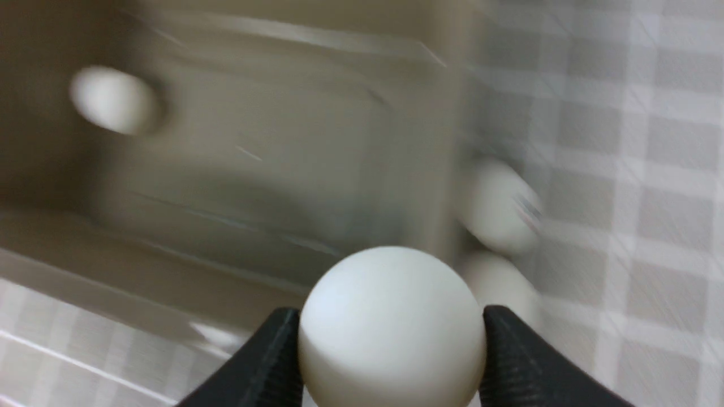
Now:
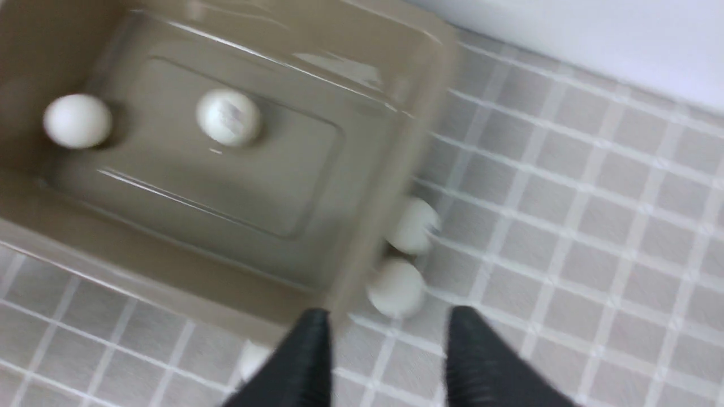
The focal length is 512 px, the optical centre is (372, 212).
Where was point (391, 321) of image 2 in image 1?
hidden
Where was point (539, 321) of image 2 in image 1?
[711, 331]
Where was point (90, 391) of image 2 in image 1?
out of view
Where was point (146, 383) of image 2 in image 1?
out of view
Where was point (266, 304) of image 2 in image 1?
hidden
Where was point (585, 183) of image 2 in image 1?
out of view
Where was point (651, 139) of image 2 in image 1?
out of view
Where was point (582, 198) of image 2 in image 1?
out of view
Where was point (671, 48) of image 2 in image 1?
out of view
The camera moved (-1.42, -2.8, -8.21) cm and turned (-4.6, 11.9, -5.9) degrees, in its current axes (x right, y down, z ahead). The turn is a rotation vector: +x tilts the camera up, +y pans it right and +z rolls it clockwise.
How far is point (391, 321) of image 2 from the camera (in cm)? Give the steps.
Match in image 1: hidden, so can't triangulate
Estimated depth ≈ 38.1 cm
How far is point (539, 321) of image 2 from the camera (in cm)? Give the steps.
Match in image 1: (711, 331)
Lens distortion: small
Corrected for the turn = (711, 331) rotated by (4.6, -11.9, 5.9) degrees = (561, 304)
Disparity in x = 561 - 539 = 22 px
Pixels from centre = 561 - 372 = 189 px
Depth = (focal length × move right - pixels from centre × move ahead) / disparity = (512 × (-1.42) - 189 × (-8.21)) / 22 = (-727.04 - (-1551.69)) / 22 = 824.65 / 22 = 37.5 cm
